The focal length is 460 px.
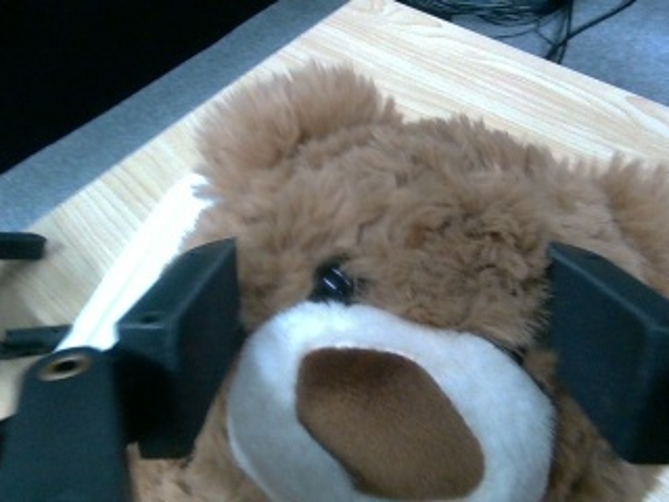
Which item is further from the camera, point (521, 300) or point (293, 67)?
point (293, 67)

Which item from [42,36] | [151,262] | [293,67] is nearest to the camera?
[151,262]

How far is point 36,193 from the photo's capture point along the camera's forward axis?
119.3 cm

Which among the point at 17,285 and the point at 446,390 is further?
the point at 17,285

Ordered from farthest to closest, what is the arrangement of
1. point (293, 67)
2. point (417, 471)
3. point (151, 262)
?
point (293, 67)
point (151, 262)
point (417, 471)

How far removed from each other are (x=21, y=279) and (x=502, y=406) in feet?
1.37

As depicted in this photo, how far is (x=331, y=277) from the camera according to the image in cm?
9.4

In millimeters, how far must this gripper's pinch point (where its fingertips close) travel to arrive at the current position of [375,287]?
21

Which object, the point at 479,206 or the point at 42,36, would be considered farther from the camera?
the point at 42,36

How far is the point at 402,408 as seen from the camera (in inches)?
3.17

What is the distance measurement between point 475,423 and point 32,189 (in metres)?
1.40

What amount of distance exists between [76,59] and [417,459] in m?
1.34

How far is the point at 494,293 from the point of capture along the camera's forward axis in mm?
90

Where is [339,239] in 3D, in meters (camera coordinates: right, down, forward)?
(0.001, -0.002, 0.095)

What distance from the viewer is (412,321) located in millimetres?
89

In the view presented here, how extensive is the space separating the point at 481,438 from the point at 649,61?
1.57 meters

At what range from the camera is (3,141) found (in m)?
1.12

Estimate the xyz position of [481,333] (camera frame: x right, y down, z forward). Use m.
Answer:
(0.029, 0.016, 0.088)

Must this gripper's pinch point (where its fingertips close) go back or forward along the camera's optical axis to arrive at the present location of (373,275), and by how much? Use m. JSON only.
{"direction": "back", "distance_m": 0.020}

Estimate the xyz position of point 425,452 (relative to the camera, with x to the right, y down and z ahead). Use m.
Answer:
(0.016, 0.035, 0.078)

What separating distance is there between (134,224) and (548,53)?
1333 millimetres

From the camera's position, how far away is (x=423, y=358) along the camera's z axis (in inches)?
3.28

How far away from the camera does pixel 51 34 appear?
41.63 inches

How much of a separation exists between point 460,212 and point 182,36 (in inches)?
55.61

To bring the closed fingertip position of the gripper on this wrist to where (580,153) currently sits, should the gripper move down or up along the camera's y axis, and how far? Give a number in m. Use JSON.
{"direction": "up", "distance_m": 0.085}

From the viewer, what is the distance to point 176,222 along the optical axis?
15.19 inches

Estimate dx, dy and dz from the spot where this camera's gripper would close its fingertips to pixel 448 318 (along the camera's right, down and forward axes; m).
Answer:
(0.012, 0.007, -0.024)
